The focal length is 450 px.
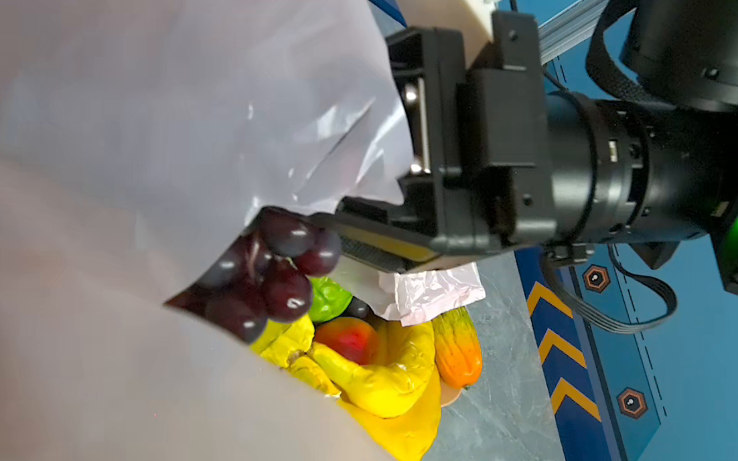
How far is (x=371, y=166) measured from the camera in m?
0.116

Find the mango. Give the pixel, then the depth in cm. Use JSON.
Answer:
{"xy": [351, 337], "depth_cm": 31.8}

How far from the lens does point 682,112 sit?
0.160 m

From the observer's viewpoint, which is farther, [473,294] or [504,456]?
[504,456]

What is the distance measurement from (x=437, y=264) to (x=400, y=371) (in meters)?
0.165

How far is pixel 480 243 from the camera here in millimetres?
134

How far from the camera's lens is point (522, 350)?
2.185 ft

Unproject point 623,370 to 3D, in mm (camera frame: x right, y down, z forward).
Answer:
(421, 216, 677)

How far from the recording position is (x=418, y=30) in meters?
0.135

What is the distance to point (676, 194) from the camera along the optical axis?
15.4 centimetres

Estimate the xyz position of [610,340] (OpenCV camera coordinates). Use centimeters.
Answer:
(40.7, 17.4, 69.7)

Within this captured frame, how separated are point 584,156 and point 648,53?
42 millimetres

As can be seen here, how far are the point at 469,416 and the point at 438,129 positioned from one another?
1.521ft

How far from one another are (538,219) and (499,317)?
0.558 m

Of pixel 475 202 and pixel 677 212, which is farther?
pixel 677 212

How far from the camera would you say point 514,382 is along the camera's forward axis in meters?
0.618

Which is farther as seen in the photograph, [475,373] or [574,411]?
[574,411]

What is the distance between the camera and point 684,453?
61.0 cm
